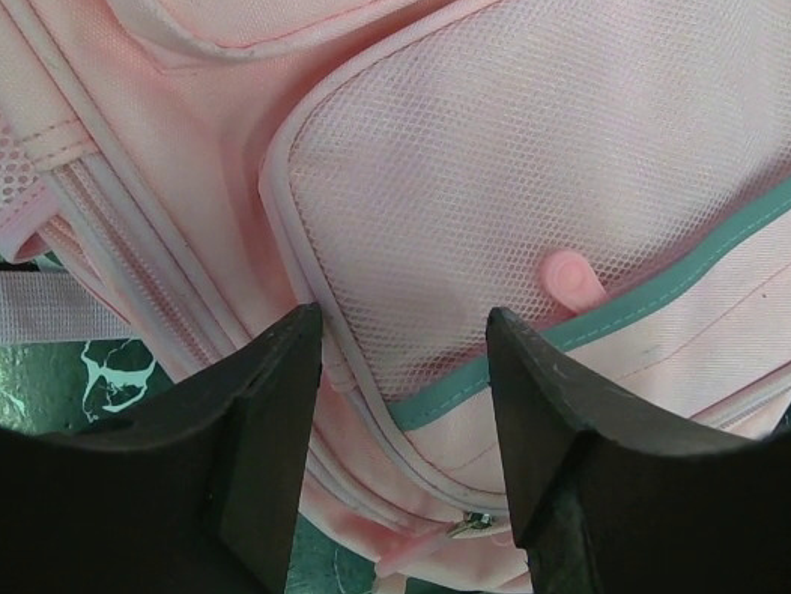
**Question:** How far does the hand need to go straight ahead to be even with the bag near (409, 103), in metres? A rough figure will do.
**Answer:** 0.04

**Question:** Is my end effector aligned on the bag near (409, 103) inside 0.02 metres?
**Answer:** no

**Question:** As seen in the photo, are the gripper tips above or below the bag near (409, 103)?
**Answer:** below

